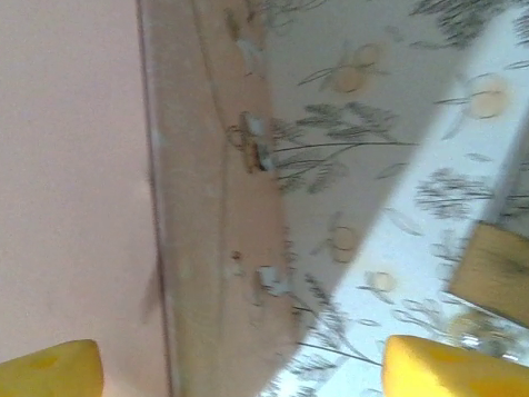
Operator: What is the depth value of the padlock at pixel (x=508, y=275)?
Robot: 138 mm
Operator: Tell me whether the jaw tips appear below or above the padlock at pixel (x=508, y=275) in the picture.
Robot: Below
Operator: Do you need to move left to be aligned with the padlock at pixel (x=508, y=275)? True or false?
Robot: False
